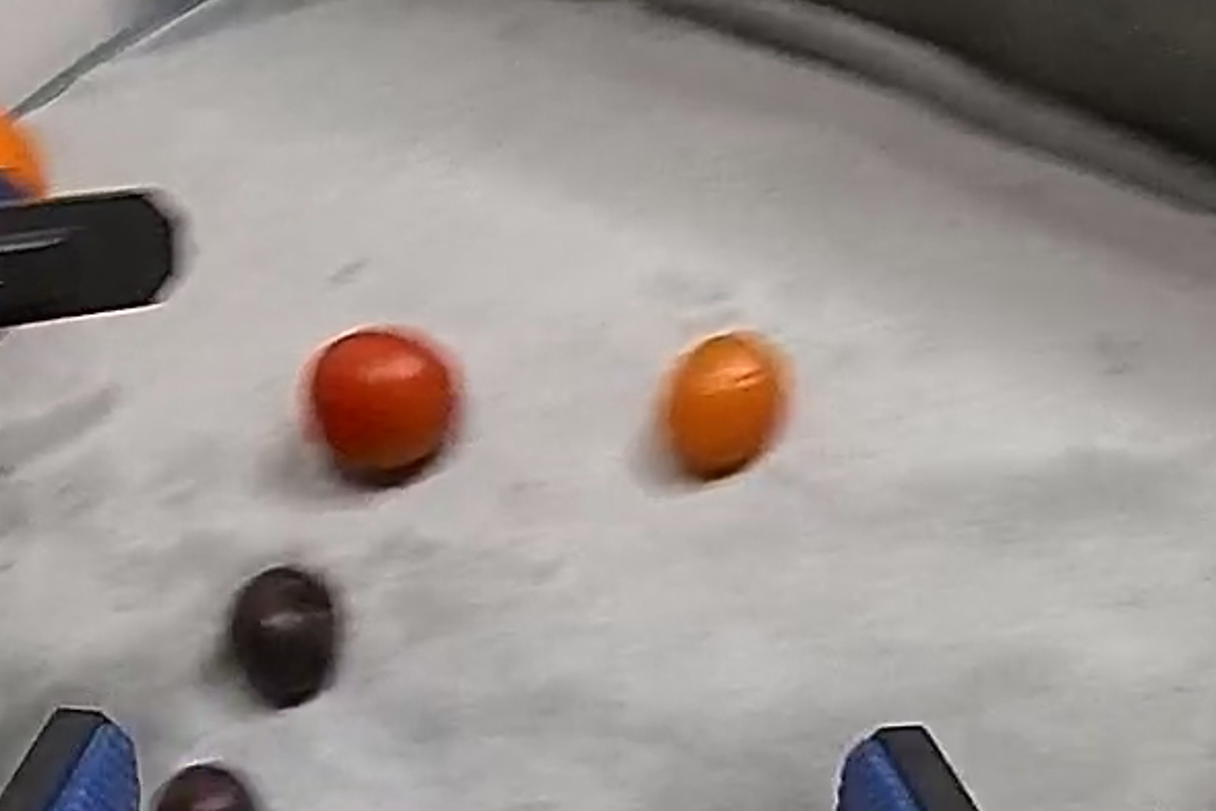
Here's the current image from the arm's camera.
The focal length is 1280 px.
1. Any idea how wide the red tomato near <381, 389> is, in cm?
The red tomato near <381, 389> is approximately 3.1 centimeters in width.
